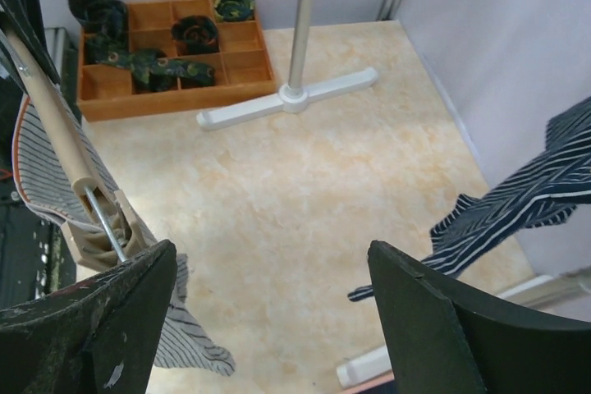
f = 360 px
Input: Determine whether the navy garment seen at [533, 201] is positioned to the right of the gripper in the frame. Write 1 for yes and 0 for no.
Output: 1
